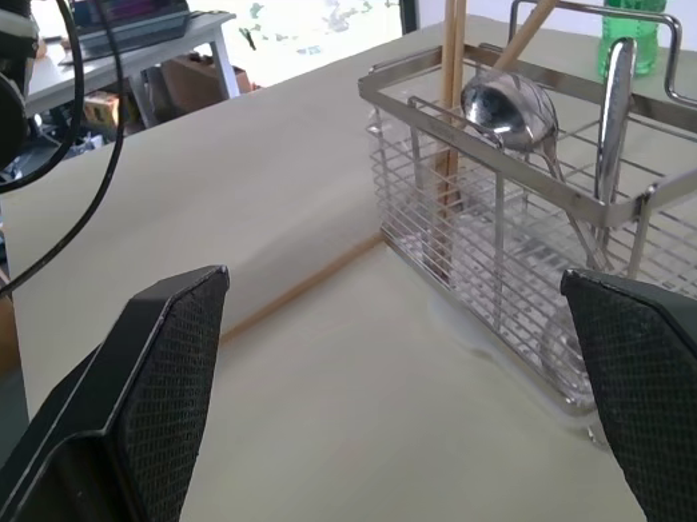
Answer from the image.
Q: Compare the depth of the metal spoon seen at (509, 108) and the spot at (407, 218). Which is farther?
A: The spot at (407, 218).
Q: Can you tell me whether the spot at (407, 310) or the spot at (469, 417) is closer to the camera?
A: The spot at (469, 417).
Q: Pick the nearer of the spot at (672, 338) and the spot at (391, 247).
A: The spot at (672, 338).
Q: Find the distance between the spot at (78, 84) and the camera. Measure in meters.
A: Roughly 0.301 m.
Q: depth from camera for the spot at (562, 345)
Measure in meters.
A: Roughly 0.284 m.
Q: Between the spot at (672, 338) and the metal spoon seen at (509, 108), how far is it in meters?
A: Roughly 0.213 m.
